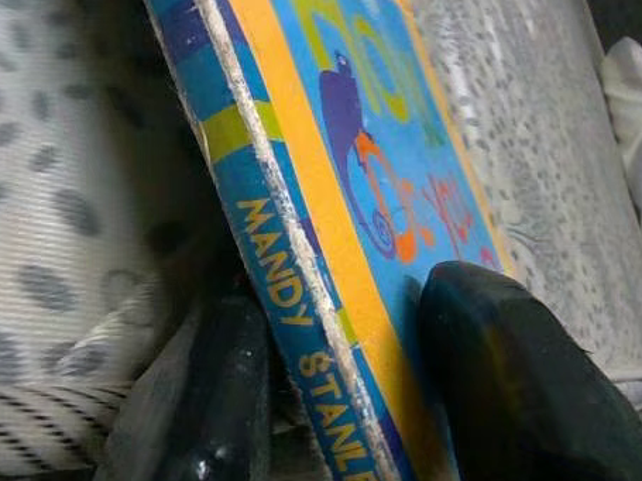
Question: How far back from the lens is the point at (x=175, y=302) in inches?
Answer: 3.9 inches.

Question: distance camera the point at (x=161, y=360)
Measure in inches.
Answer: Approximately 2.7 inches.

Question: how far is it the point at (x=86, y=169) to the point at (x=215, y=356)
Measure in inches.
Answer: It comes to 1.9 inches.

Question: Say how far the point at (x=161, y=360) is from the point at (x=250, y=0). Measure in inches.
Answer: They're about 2.4 inches apart.

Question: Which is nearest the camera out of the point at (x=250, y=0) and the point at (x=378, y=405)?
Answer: The nearer one is the point at (x=378, y=405).

